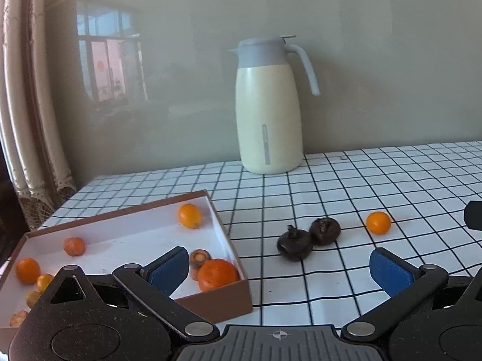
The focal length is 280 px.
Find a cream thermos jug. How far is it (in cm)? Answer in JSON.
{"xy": [267, 112], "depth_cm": 49.7}
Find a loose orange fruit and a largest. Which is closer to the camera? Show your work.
Loose orange fruit: at (378, 222), depth ≈ 33.0 cm
Largest: at (217, 274), depth ≈ 24.9 cm
Comparison: 24.9 < 33.0
Closer to the camera: largest
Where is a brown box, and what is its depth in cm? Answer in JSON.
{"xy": [221, 304], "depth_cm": 22.6}
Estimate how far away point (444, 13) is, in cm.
51.8
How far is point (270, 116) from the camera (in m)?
0.499
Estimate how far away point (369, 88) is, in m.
0.600
